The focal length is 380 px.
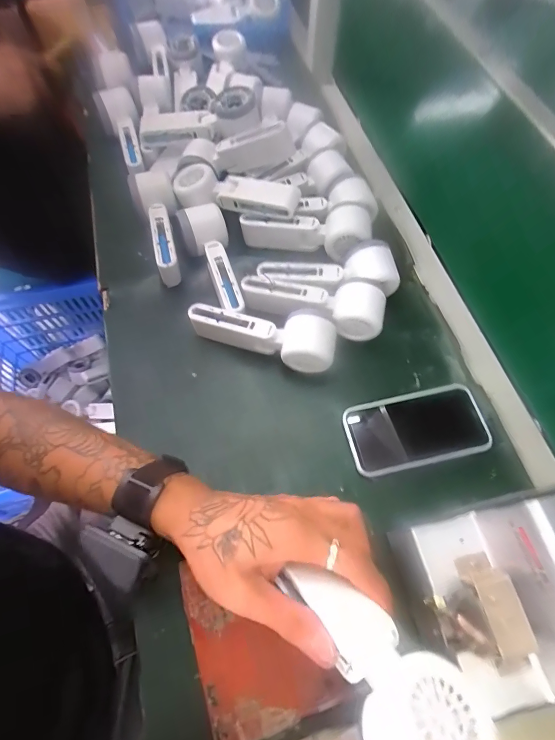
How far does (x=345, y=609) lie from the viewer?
0.804 ft

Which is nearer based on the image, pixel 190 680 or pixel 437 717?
pixel 437 717

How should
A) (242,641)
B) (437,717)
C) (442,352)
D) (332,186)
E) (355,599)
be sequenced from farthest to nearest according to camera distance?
(332,186), (442,352), (242,641), (355,599), (437,717)

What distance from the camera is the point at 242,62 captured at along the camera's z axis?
2.013 feet

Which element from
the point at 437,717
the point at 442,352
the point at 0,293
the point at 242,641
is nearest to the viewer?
the point at 437,717

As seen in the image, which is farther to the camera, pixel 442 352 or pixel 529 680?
pixel 442 352

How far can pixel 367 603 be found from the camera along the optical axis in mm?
246

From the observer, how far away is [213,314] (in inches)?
16.60

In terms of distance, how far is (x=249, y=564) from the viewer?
25.2 centimetres

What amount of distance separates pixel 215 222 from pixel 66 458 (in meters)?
0.32

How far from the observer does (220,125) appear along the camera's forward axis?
49.2 centimetres

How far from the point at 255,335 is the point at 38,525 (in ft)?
1.18

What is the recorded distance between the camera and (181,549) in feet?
0.90

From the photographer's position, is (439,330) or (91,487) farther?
(439,330)

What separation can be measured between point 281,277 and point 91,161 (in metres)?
0.37

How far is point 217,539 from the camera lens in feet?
0.87

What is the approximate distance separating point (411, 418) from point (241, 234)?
1.019 ft

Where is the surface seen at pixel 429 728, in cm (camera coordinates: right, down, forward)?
(7.6, 17.9, 18.9)

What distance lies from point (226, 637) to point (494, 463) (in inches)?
12.05

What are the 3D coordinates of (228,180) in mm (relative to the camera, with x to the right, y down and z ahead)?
(-61, -234, 466)

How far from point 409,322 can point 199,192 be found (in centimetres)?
30.5

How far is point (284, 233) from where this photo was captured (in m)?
0.47

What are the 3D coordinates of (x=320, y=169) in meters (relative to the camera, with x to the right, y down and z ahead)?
(0.057, -0.267, 0.503)
